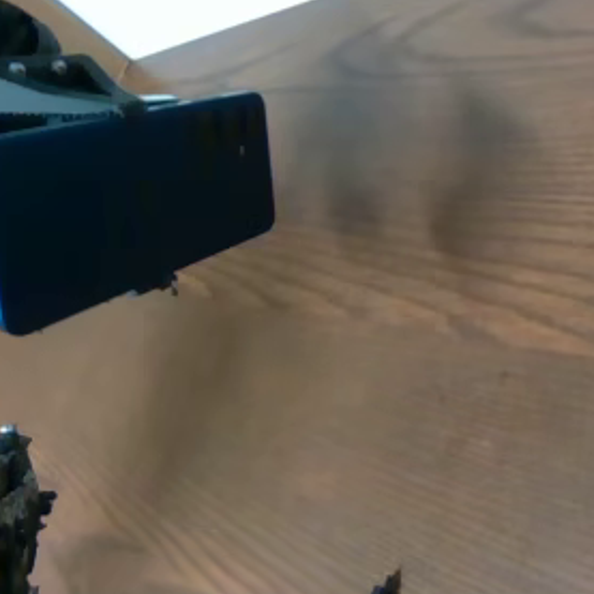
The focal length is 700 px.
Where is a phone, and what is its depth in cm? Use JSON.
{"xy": [112, 198], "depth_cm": 26.6}
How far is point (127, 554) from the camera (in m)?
0.47
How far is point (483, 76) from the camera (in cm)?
50.0
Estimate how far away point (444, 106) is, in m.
0.51
